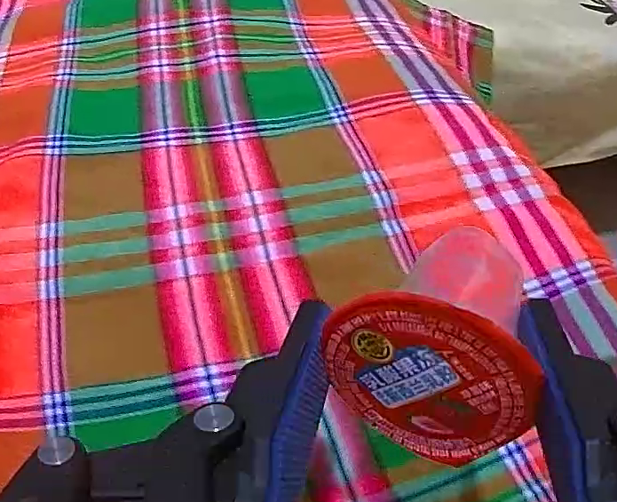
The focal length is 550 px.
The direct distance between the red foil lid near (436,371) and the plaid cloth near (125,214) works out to 18.6 cm.
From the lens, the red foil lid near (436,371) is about 10.1 cm away.
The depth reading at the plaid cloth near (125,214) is 24.7 cm.
